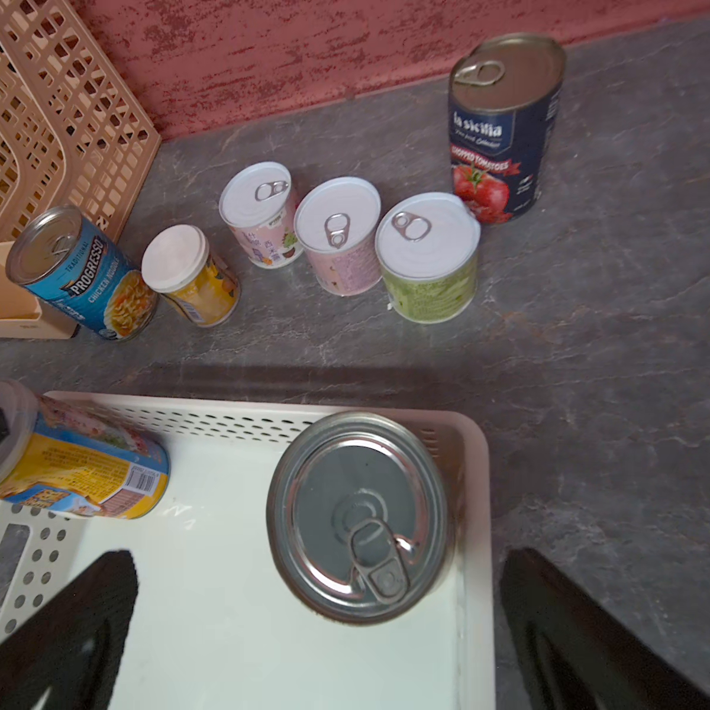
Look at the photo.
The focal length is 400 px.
Question: Would the basket near (226, 644) remain out ahead of the end effector after it moves 0.2 m forward? (Y/N)
Answer: N

Question: So is the silver-lidded can near (360, 523) left of the fingers, or right of them?
Answer: Right, no doubt.

Question: Is the gripper going to be short of the silver-lidded can near (360, 523) even after moving 0.04 m in the direction it points? (Y/N)
Answer: Y

Question: The gripper must shift which way to line up with the basket near (226, 644), left or right?
Answer: The answer is left.

